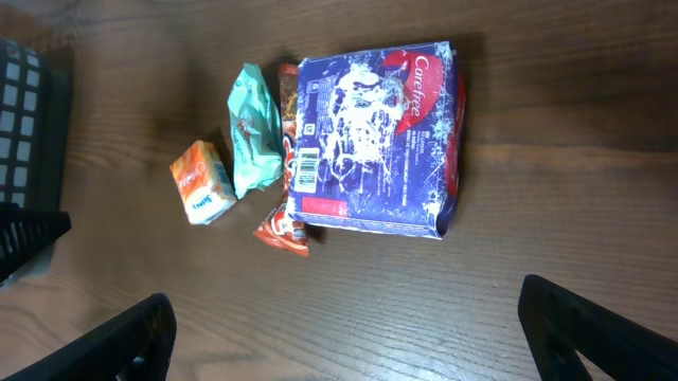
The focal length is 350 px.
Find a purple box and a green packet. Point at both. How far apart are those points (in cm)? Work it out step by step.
Purple box: at (382, 95), depth ≈ 22.3 cm
Green packet: at (255, 116), depth ≈ 31.4 cm
Offset across the image ≈ 10.4 cm
Depth offset = 31.4 - 22.3 = 9.1 cm
Distance = √(offset across the image² + depth offset²) = √(10.4² + 9.1²) = 13.8 cm
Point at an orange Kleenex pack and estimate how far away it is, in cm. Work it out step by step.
Position in the image: (198, 173)
Edges: (189, 148), (215, 217)
Span in the image = √((215 - 189)² + (217 - 148)²) = 74 px
Real span ≈ 7.7 cm
Depth = focal length · real span / span in the image = 350 · 7.7 / 74 = 36.4 cm
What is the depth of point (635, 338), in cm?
6.2
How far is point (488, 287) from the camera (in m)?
0.241
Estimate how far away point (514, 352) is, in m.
0.230
